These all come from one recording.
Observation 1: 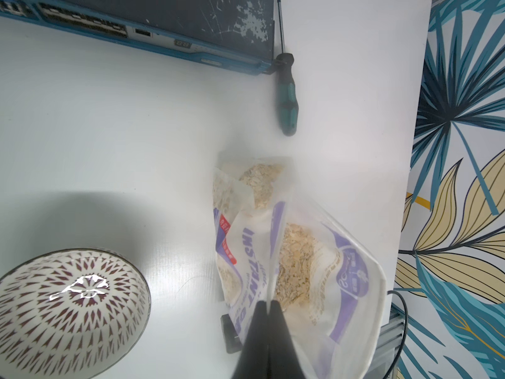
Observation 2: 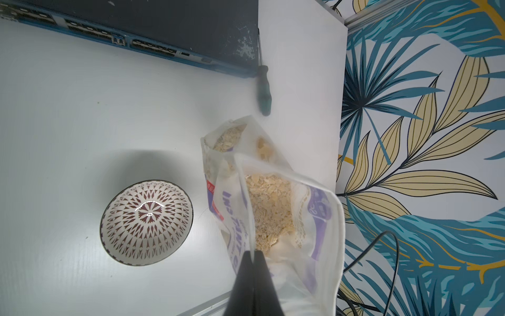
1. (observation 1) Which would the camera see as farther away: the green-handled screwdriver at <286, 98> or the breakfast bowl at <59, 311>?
green-handled screwdriver
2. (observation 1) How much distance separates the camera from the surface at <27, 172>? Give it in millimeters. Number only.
210
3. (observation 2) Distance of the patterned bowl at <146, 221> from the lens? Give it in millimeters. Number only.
284
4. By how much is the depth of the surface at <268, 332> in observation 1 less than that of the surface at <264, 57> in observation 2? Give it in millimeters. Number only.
339
